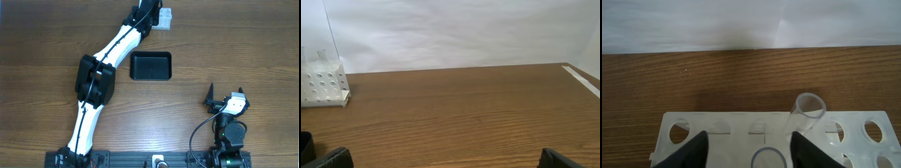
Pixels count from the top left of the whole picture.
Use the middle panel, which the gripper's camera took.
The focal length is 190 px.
Could you tell me how far to the left or right the rack at (x=304, y=84) is from the fingers? Round it.
Answer:
0.32 meters to the left
Advance the TCP 0.6 meters along its approach direction: would it remain short of the rack at (x=304, y=84)? Write 1 for yes and 0 for no.
Answer:
0
